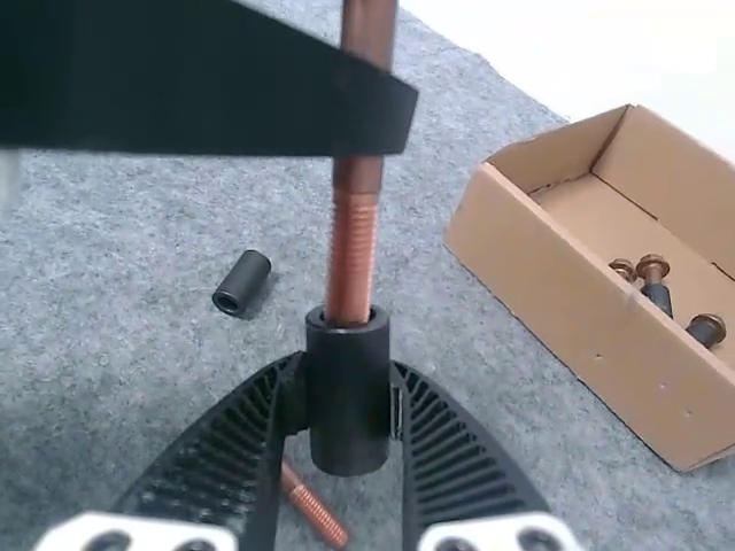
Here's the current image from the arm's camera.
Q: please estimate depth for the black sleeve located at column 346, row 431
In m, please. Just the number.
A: 0.122
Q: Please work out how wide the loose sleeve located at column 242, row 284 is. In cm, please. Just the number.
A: 1.8
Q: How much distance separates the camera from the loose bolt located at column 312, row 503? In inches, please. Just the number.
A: 8.5
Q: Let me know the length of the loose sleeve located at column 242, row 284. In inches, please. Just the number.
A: 1.5
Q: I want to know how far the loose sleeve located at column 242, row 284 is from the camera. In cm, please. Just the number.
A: 26.7
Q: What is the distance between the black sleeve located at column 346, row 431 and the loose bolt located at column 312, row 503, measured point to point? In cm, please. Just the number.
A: 11.2
